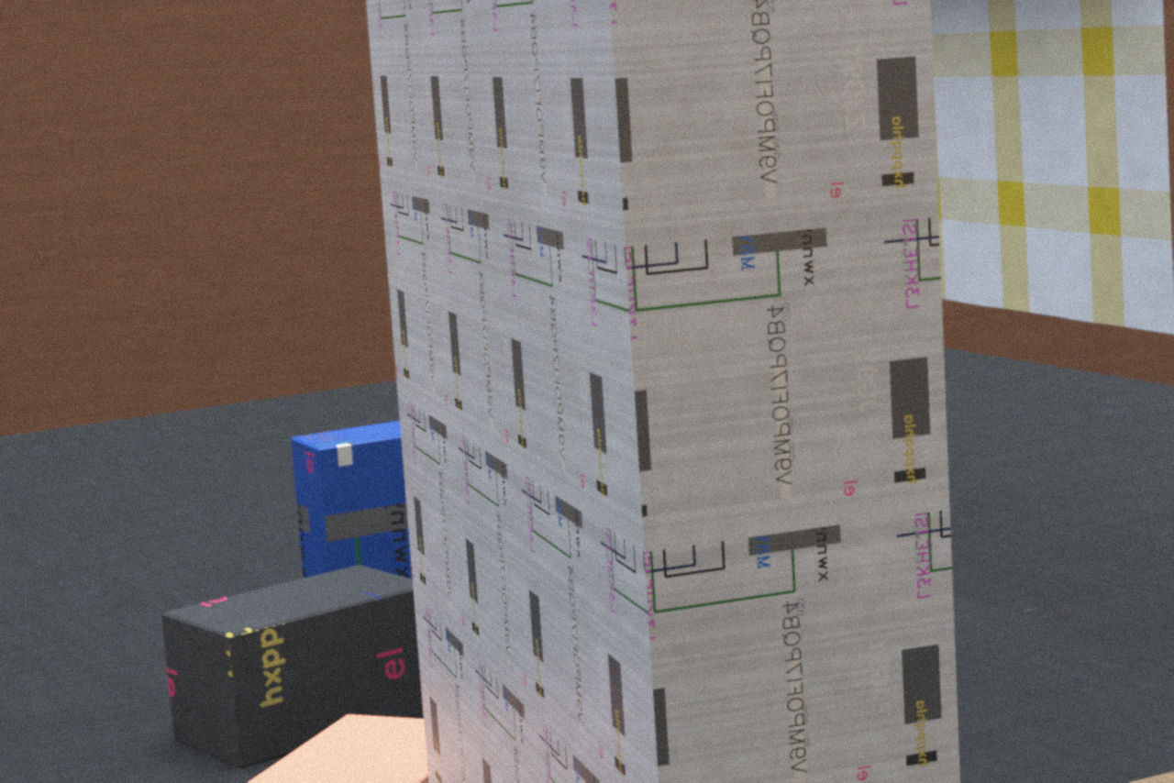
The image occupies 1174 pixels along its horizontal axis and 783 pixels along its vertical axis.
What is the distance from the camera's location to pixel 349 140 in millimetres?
3638

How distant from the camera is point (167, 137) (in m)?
3.591

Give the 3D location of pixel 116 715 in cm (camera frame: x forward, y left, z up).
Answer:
(74.2, 16.0, -11.0)

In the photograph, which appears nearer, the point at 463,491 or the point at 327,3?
the point at 463,491

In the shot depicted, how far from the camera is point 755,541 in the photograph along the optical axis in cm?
37.6

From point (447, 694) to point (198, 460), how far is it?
2.245 ft

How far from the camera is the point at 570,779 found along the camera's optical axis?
432 mm

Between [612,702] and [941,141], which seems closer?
[612,702]

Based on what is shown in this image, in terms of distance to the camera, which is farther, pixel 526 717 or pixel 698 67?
pixel 526 717

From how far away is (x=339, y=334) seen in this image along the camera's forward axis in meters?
3.685

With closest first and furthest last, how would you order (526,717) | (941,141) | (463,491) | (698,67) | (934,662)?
(698,67) < (934,662) < (526,717) < (463,491) < (941,141)

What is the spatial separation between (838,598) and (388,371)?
10.985 feet

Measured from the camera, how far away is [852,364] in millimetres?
376

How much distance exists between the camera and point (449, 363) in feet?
1.609

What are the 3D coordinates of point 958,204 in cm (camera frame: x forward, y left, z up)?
(73.1, -12.4, 6.3)

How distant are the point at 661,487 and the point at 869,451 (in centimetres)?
3.8

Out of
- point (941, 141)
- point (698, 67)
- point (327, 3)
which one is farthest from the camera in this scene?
point (327, 3)

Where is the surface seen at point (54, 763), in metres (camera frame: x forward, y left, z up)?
(0.696, 0.169, -0.118)

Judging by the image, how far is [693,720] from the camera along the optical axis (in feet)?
1.236

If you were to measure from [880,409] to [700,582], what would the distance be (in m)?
0.044

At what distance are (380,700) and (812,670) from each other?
34.7 centimetres

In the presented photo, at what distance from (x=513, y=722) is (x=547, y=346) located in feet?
0.327

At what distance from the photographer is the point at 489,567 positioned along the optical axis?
0.476 meters
